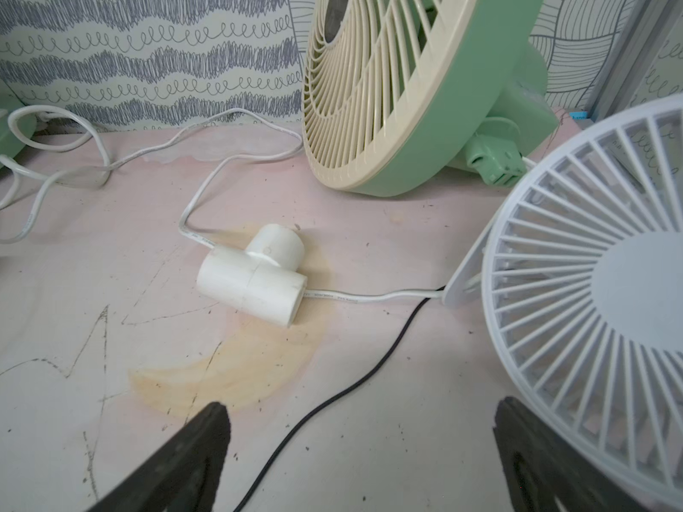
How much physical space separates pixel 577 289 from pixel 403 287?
0.11 m

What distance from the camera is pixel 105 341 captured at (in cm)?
20.6

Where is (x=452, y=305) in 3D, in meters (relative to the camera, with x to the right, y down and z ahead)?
(0.074, 0.031, 0.187)

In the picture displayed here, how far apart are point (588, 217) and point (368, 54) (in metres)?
0.14

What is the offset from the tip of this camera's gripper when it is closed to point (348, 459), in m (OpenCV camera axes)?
(-0.002, 0.047, 0.051)

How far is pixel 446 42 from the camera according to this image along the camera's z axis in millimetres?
126

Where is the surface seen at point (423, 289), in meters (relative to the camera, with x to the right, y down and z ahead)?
(0.058, 0.022, 0.200)

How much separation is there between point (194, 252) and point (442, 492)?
232mm

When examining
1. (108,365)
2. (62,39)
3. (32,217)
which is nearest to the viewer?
(108,365)

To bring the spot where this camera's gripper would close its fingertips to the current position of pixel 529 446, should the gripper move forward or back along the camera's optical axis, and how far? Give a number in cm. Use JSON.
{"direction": "back", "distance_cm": 2.2}

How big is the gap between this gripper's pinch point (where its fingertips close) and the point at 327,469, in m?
0.07

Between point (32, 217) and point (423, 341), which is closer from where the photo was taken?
point (423, 341)

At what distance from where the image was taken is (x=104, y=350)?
0.661ft

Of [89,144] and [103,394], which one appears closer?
[103,394]

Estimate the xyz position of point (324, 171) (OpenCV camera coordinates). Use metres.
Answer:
(-0.014, -0.066, 0.239)

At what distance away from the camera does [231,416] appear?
0.17 meters

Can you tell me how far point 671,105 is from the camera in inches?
3.57

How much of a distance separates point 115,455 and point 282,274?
12.4 centimetres

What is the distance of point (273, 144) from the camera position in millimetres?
344

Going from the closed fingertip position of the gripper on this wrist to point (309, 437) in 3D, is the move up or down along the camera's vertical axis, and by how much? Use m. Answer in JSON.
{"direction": "down", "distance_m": 0.041}

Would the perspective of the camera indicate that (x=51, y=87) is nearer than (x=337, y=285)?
No

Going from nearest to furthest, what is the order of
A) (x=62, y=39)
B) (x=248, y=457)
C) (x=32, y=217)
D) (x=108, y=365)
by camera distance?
1. (x=248, y=457)
2. (x=108, y=365)
3. (x=32, y=217)
4. (x=62, y=39)

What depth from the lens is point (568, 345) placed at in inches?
4.34

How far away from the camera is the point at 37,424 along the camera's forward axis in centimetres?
17.6

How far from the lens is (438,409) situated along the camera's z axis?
156 millimetres

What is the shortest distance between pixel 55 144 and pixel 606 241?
0.57 metres

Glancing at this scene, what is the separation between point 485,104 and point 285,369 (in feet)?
0.60
